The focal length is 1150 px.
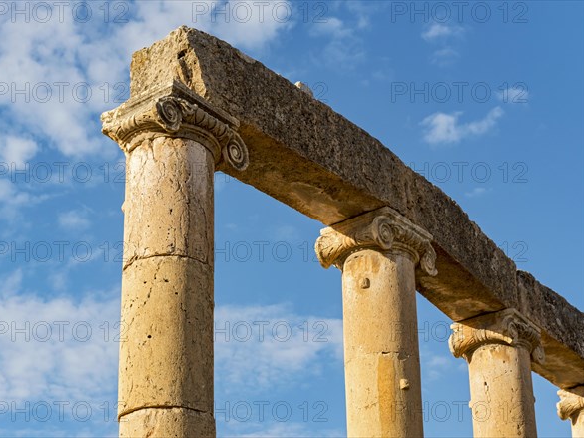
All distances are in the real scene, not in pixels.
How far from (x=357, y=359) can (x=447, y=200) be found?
366cm

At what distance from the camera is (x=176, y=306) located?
12240mm

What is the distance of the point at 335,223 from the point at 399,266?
1162 mm

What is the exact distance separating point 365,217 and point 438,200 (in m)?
1.97

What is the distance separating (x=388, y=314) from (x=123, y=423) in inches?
205

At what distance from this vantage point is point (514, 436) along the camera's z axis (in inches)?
743

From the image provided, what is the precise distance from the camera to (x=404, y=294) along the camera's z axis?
1633 centimetres

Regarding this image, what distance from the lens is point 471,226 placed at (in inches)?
744

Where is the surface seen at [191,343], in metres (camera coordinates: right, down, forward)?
(-1.07, 1.32, 12.19)

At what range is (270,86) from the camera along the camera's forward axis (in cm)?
1485

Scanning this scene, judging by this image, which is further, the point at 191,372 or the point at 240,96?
the point at 240,96

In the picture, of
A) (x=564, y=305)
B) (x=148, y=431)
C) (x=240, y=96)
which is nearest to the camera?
(x=148, y=431)

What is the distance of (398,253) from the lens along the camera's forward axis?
16.7 m

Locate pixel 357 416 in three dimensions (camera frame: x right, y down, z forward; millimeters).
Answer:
(908, 2723, 15838)

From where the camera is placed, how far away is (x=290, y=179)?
50.9 ft

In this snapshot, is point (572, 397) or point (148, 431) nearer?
point (148, 431)

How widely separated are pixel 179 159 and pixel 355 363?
460 cm

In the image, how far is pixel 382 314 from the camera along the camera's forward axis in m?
16.1

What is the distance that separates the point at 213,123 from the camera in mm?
13357

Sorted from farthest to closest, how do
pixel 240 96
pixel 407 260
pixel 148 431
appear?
pixel 407 260 > pixel 240 96 > pixel 148 431

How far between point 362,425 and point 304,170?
3.59 metres

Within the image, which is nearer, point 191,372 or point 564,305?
point 191,372

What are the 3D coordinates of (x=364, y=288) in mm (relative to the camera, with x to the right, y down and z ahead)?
(1036, 994, 16346)
